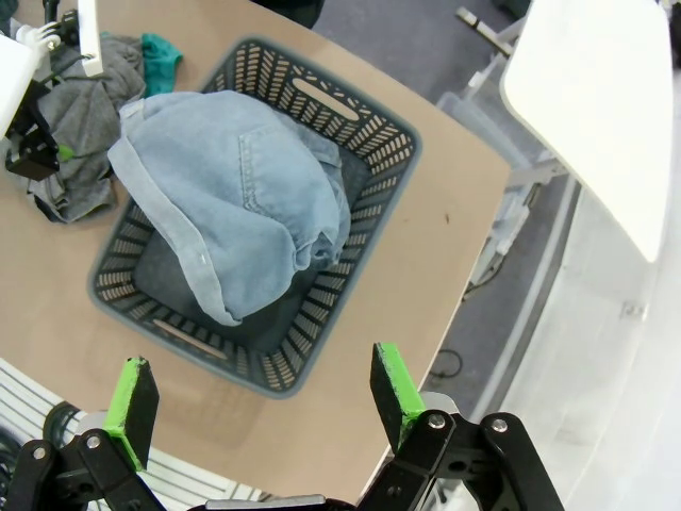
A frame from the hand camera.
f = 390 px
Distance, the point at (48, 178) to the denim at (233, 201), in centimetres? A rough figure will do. 25 cm.
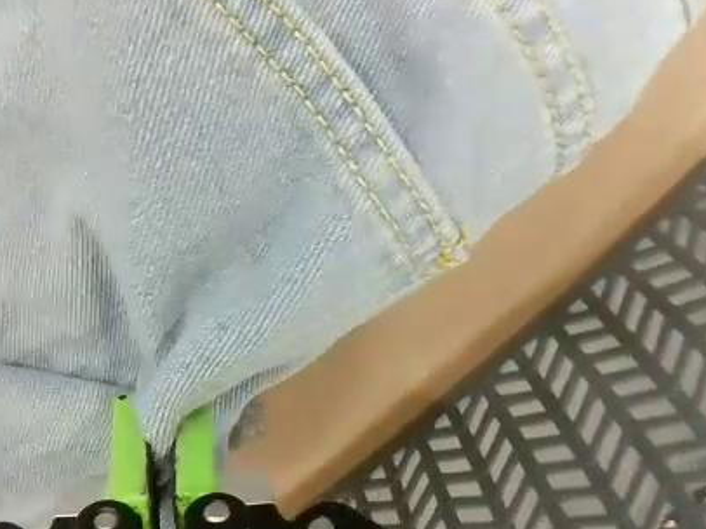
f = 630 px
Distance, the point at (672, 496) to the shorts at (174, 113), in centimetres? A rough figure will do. 16 cm.
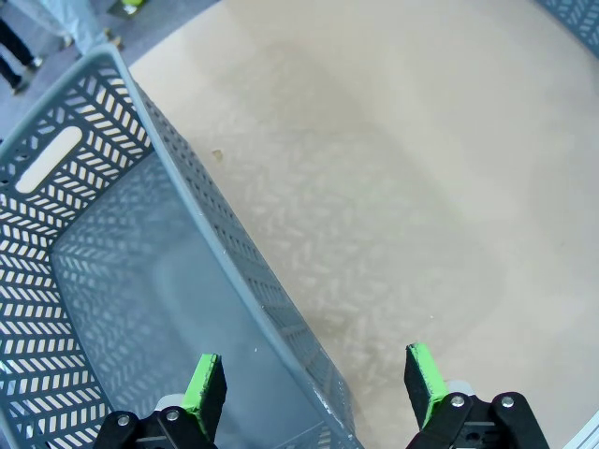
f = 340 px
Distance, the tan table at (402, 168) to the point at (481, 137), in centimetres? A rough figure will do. 8 cm.
